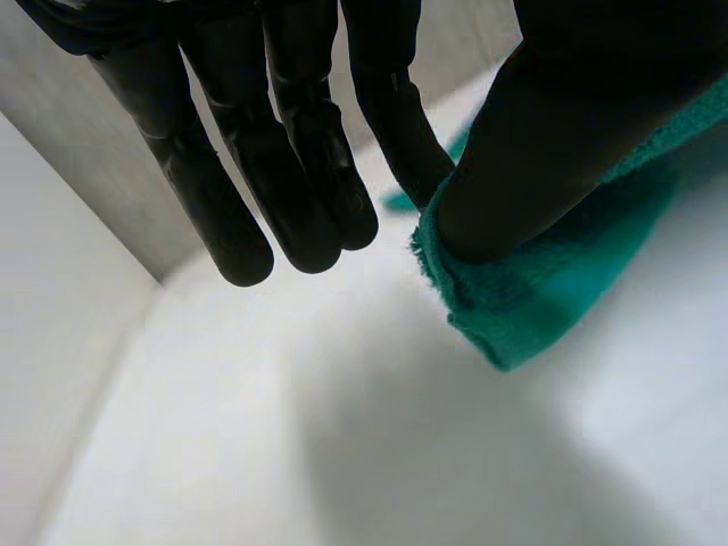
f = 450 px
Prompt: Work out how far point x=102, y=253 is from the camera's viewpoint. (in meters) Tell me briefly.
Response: In this image, the depth of point x=102, y=253 is roughly 0.539 m.

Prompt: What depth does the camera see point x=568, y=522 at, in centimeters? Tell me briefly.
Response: Point x=568, y=522 lies at roughly 13.3 cm from the camera.

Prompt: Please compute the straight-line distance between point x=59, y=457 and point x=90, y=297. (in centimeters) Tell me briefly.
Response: In the real scene, point x=59, y=457 and point x=90, y=297 are separated by 20.3 cm, point to point.

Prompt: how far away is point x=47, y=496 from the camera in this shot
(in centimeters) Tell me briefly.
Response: In camera coordinates, point x=47, y=496 has a depth of 29.2 cm.

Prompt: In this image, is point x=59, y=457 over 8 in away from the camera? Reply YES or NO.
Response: YES

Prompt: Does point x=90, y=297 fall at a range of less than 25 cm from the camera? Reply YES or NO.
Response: NO

